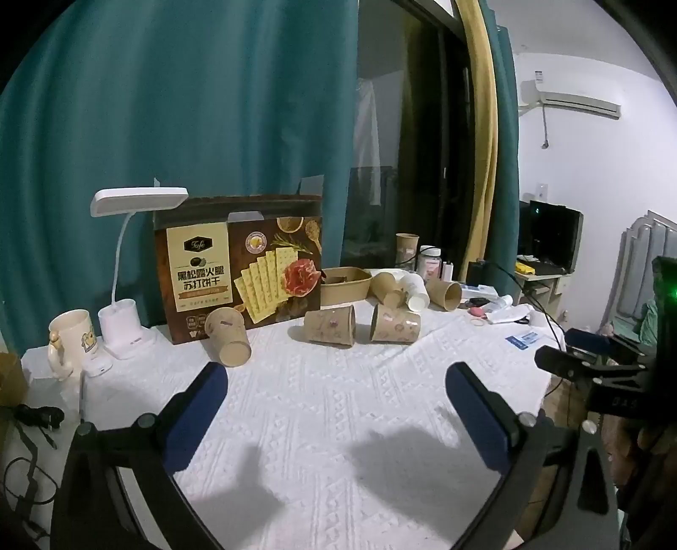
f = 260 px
The 3D distance between the desk lamp at <120, 324> and the brown tray at <345, 286> comes to 0.510 m.
The camera is separated from the cracker box at <239, 262> by 0.453 m.
A string stretched from the jar at <430, 260> to the cracker box at <239, 262> would measure 0.562 m.
From pixel <297, 494> to pixel <382, 203> it is 1.517 m.
From where the picture was taken, the desk lamp at <120, 324> is about 0.360 m away.
Of the brown tray at <345, 286> and the jar at <430, 260>, the lower depth value goes to the brown tray.
